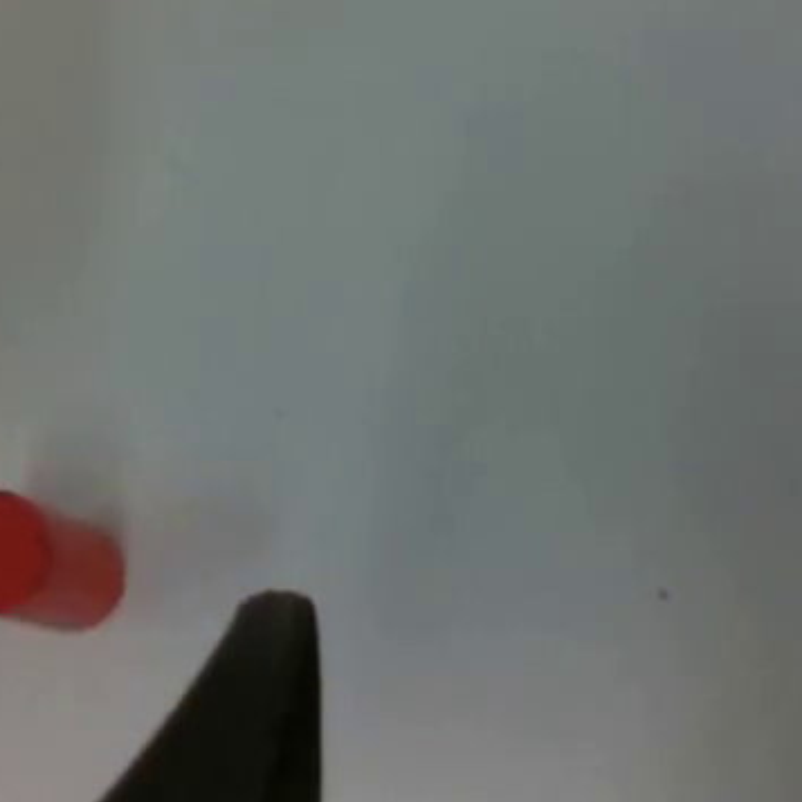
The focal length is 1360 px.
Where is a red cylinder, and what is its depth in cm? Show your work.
Position in the image: (12, 560)
Edges: (18, 619), (39, 506)
Size in pixels = √((39 - 18)² + (619 - 506)²) = 115 px
Physical size ≈ 2.7 cm
Depth = focal length × physical size / size in pixels = 1360 × 2.7 / 115 = 31.9 cm
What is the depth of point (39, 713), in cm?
37.2
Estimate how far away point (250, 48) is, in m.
0.43
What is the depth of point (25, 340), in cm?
40.8
